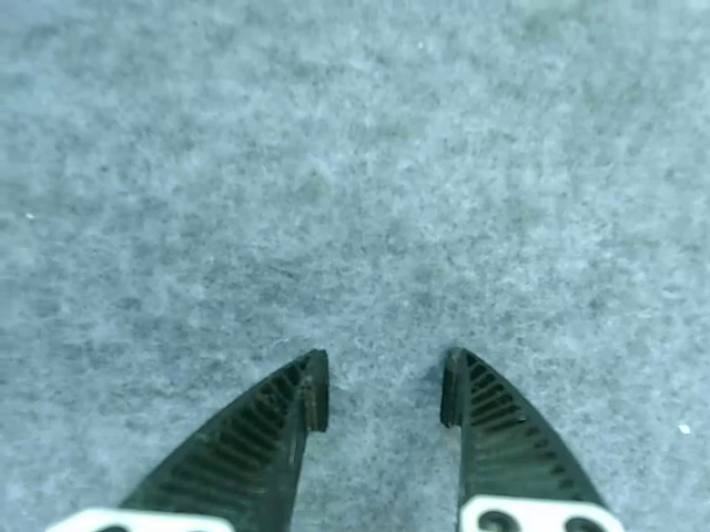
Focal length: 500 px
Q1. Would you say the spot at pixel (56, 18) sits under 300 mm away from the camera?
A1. yes

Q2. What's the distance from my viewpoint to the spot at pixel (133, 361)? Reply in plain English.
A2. The spot at pixel (133, 361) lies at roughly 134 mm from the camera.

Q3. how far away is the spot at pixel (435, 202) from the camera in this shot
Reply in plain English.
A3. The z-distance from the camera to the spot at pixel (435, 202) is 134 mm.

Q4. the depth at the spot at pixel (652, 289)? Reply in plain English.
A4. The spot at pixel (652, 289) is at a depth of 136 mm.

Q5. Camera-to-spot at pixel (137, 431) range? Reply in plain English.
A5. The spot at pixel (137, 431) is at a depth of 134 mm.

